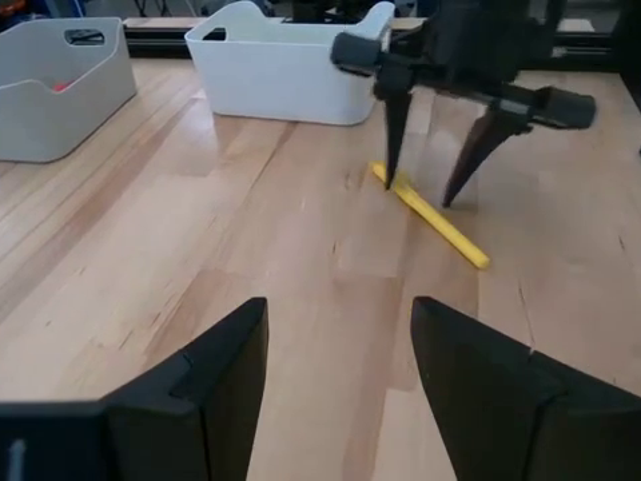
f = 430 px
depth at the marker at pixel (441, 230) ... 12.3 in
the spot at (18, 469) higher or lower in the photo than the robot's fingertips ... lower
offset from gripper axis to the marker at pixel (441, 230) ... 3.5 in right, 1.6 in down
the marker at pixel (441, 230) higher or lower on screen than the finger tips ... higher
